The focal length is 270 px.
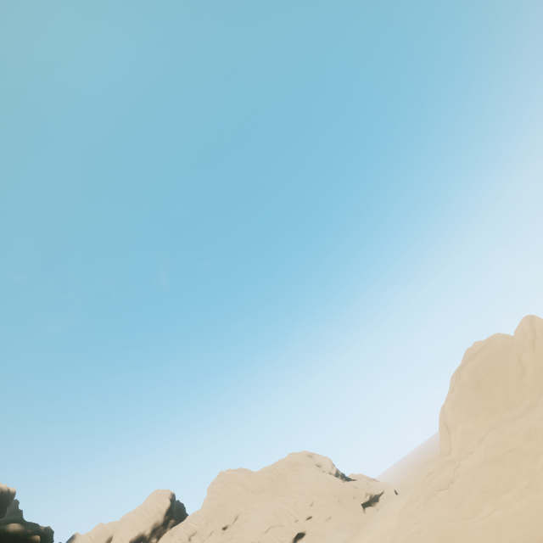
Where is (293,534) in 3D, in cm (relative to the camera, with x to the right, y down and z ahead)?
(428, 4993, 5162)

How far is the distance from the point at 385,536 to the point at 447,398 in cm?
3855

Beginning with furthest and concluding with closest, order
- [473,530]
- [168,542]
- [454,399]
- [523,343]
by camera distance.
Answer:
[168,542] > [454,399] > [523,343] > [473,530]

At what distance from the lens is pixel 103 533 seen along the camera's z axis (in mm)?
72625

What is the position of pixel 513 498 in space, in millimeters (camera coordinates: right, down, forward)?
(10699, 10025, 11992)

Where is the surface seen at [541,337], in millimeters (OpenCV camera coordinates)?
(14455, 3517, 14523)

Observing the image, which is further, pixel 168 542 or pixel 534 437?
pixel 168 542

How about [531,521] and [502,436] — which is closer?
[531,521]

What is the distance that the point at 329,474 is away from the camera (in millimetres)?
61000

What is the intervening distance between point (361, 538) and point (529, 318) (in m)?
51.1

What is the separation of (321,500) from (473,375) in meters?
56.4

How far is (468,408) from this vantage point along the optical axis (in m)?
17.0

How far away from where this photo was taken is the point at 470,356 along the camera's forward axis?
1794cm

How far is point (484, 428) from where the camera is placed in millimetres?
15836

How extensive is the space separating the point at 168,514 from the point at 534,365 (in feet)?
317

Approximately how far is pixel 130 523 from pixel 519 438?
94950mm

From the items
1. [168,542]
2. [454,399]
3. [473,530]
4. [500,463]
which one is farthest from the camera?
[168,542]

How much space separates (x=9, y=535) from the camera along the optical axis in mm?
21875

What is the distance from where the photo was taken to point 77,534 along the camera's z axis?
77.4 m

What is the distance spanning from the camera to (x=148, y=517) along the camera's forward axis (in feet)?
237

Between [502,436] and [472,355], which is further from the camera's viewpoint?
[472,355]

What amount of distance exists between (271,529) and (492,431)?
6007 cm

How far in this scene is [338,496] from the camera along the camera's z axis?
55.1 metres
